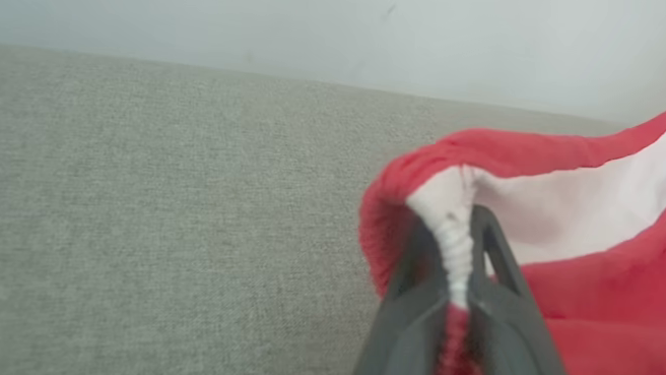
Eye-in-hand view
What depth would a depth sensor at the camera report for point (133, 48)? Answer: 46.3 cm
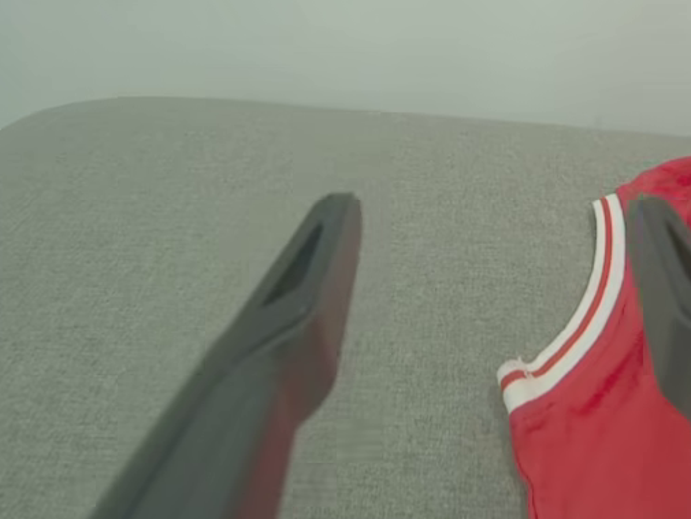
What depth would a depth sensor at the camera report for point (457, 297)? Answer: 29.8 cm
